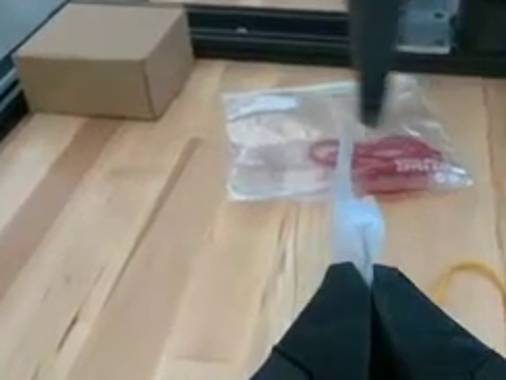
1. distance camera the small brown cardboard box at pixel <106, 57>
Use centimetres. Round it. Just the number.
50
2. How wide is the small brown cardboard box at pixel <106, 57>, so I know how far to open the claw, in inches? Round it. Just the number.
5
